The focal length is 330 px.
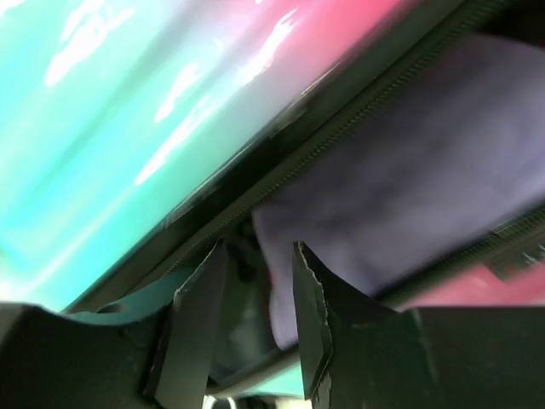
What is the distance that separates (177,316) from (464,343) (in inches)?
2.36

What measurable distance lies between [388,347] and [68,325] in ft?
0.130

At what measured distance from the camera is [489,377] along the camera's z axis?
0.030m

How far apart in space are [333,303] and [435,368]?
0.048 metres

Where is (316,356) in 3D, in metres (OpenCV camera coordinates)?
(0.011, 0.036, 0.081)

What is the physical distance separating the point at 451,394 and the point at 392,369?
12 millimetres

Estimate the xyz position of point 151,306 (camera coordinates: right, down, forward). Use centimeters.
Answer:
(-2.8, 2.2, 7.5)

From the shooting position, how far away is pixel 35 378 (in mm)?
34

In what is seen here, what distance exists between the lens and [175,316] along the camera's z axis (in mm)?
75

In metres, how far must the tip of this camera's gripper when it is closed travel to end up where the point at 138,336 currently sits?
0.099

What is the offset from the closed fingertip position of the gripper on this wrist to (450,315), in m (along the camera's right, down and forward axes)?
(0.025, -0.006, -0.115)

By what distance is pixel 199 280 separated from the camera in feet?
0.321

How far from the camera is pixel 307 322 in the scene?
0.097 metres

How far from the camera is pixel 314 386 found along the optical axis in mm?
86

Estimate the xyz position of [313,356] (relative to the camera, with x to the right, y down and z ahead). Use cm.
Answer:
(1.1, 3.8, 8.5)

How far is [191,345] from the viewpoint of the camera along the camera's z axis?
3.40 inches

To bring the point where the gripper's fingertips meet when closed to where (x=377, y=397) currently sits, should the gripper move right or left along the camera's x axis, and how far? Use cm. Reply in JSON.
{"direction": "right", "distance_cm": 2.1}

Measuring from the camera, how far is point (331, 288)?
0.299ft

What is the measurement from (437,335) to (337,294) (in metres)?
0.055

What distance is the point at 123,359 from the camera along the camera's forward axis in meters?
0.053
